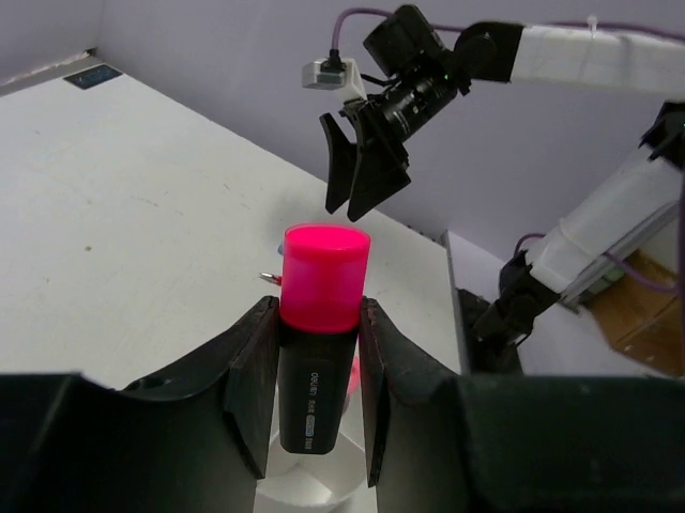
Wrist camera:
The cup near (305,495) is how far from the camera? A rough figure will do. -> around 14 in
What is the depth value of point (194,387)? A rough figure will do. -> around 3 in
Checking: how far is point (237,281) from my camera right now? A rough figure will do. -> around 20 in
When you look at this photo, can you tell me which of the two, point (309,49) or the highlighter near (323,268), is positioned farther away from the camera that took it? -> point (309,49)
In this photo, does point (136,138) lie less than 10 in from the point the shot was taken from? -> no
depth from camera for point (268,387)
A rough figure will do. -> around 5 in
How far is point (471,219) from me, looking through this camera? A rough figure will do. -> around 34 in
